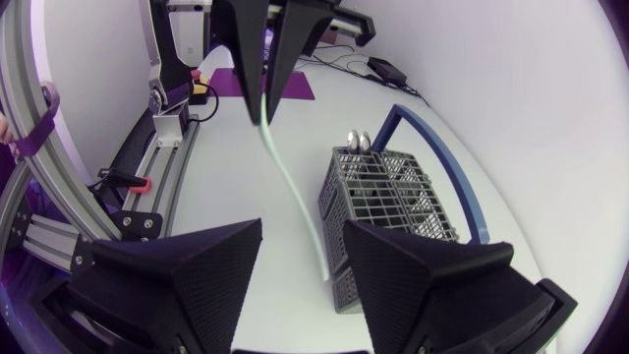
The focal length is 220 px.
Is the spot at [238, 144] less than 110 centimetres out from the lens? (yes/no)
Answer: yes
Is the spot at [158, 149] less than 70 centimetres out from the lens? (yes/no)
Answer: yes
Is the spot at [337, 48] less than 300 centimetres out from the lens? (yes/no)
Answer: yes
Is the spot at [355, 234] less than 4.6 centimetres out from the lens? (yes/no)
Answer: no
Is the spot at [364, 299] less than 21 centimetres out from the lens? (yes/no)
Answer: yes
Is the spot at [309, 345] less than 9 centimetres out from the lens? (yes/no)
Answer: no
Guess how far the spot at [159, 179] is from the lens. Write numbers in words.
Answer: thirty-two centimetres
